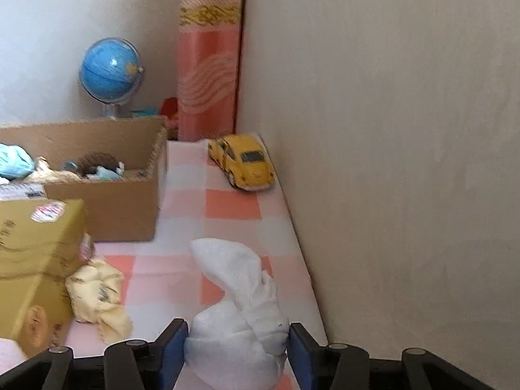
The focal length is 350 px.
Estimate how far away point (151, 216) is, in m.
0.29
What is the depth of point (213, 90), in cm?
80.6
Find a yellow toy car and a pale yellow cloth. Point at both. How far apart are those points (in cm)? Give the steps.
Yellow toy car: at (238, 153), depth ≈ 37.8 cm
Pale yellow cloth: at (93, 286), depth ≈ 21.7 cm
Offset in the image plane ≈ 15.9 cm
Depth offset = 37.8 − 21.7 = 16.1 cm
Distance = √(offset in the image plane² + depth offset²) = √(15.9² + 16.1²) = 22.6 cm
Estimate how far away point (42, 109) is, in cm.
113.8
